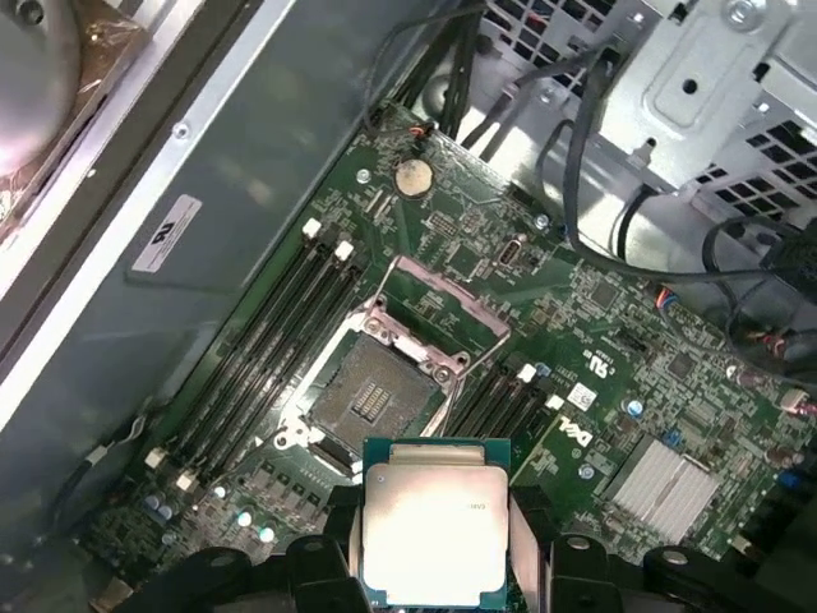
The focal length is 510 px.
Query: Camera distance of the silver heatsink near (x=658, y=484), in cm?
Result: roughly 27.0 cm
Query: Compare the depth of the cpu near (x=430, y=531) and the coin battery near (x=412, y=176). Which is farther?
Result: the coin battery
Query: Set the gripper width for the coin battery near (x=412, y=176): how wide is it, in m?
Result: roughly 0.020 m
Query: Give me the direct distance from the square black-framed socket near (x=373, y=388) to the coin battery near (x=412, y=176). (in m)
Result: roughly 0.118 m
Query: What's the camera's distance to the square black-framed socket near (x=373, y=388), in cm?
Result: roughly 27.9 cm
